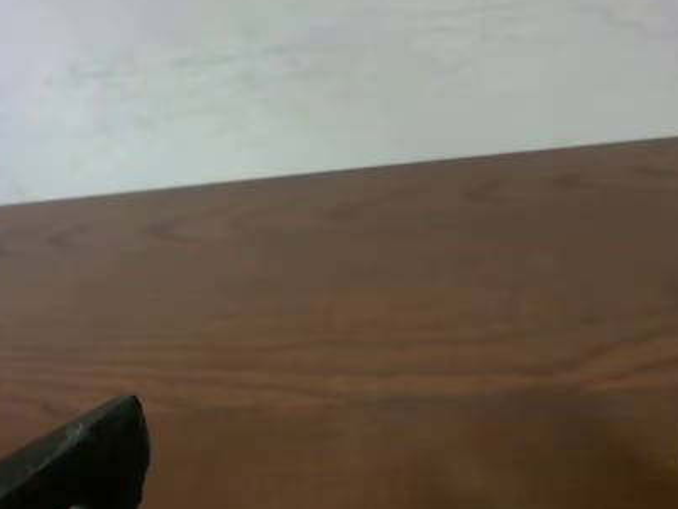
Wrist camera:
> Calculate the distance from the point at (110, 484) to the point at (430, 491). (Unit: millimetres) A rough figure will do.
214 millimetres
> How far off is the point at (31, 41) from whoever took this picture, in millimetres? A rough figure will do.
601 millimetres
> Depth of the point at (599, 447) from the viewer, in millimetres? A rough figure will do.
267 millimetres
> I wonder if the point at (536, 229) is further away from the camera than the point at (651, 320). Yes or no?
yes
> Looking at this photo, what's the depth of the point at (430, 491), in millimetres? A rough figure will do.
271 millimetres
> Compare the point at (110, 484) with the point at (367, 49): which one is closer to the camera?
the point at (110, 484)
> Could you work out the distance between the point at (536, 229) and the point at (31, 41), in millimetres? A rough figure will do.
543 millimetres
